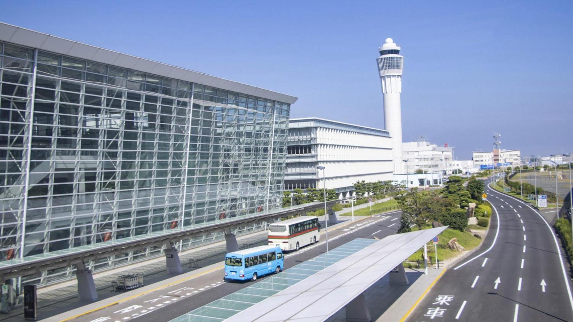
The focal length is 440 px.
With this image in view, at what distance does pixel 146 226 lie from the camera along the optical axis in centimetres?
3969

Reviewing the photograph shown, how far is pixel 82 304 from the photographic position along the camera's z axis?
82.7ft

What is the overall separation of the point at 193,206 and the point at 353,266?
27.3m

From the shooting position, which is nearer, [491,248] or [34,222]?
[34,222]

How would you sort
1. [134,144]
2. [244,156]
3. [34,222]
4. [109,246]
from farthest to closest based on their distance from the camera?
[244,156] → [134,144] → [34,222] → [109,246]

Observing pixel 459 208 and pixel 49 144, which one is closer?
pixel 49 144

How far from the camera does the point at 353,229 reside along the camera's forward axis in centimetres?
5409

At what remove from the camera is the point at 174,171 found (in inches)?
1679

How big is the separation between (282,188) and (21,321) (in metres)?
40.4

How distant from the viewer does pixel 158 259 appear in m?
40.3

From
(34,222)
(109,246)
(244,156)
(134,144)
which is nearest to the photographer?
(109,246)

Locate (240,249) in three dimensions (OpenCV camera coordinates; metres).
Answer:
(-4.40, 8.44, 41.97)

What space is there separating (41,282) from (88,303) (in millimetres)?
7257

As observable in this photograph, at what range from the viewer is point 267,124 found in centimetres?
5634

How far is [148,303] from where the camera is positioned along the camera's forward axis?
25.2 metres

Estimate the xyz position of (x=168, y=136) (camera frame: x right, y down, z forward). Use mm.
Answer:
(-11070, -2275, 41250)

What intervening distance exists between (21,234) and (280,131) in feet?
118

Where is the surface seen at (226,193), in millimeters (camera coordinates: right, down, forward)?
(-6865, 3718, 50250)

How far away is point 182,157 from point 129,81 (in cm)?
975

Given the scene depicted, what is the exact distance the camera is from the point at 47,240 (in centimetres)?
3081

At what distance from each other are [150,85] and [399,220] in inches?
1387

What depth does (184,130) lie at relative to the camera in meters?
43.2
